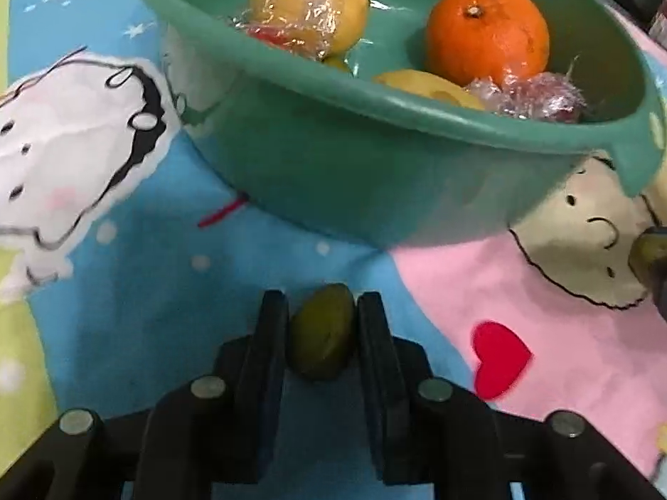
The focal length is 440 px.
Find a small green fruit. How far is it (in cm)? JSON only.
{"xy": [321, 331], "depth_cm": 11.0}
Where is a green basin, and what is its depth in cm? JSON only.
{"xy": [397, 165], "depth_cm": 9.9}
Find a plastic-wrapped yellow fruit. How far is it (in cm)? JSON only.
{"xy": [312, 5], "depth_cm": 17.1}
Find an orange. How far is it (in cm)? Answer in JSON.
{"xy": [487, 36], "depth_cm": 18.0}
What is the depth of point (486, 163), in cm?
9.5
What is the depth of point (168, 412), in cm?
7.0
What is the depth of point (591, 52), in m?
0.172
